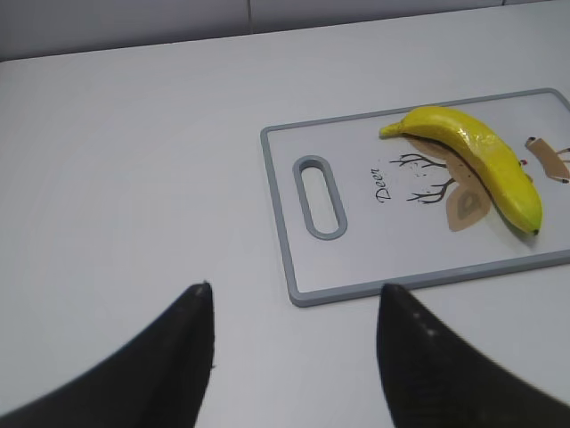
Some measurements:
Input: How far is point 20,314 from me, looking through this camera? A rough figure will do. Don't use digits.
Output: Thirty-eight centimetres.
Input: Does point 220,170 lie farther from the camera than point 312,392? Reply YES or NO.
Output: YES.
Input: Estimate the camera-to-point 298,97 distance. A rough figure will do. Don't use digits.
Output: Fifty-five centimetres.
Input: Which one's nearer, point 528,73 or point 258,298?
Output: Point 258,298.
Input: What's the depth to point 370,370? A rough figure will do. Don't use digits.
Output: Thirty-four centimetres.
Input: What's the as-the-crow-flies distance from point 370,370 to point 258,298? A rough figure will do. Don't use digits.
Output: Eleven centimetres.
